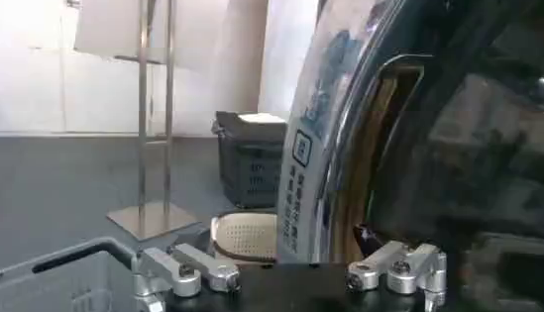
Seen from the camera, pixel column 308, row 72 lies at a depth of 8 inches.
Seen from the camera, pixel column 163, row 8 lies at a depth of 49 inches.
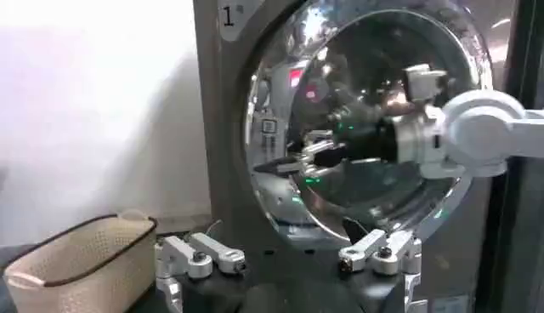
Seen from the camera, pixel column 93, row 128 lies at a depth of 48 inches.
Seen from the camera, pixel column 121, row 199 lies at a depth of 52 inches.
